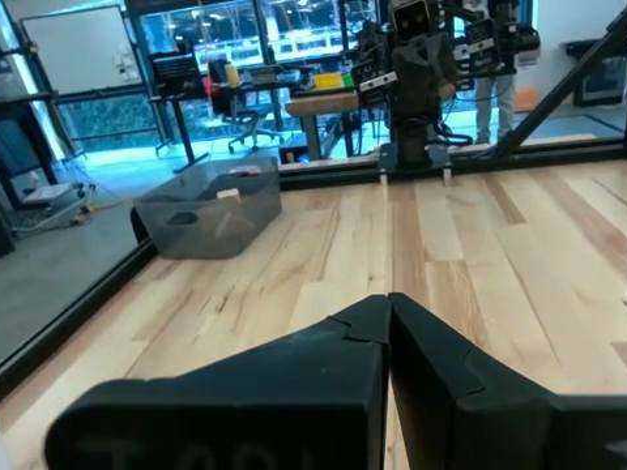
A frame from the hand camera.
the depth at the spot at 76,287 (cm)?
Estimated at 254.5 cm.
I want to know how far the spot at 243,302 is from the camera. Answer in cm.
The depth is 45.1 cm.
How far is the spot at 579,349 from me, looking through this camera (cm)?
Its depth is about 30.7 cm.
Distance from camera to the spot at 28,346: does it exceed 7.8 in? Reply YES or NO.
YES
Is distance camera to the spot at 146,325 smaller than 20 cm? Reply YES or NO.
NO
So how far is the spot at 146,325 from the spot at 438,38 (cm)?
46.0 cm
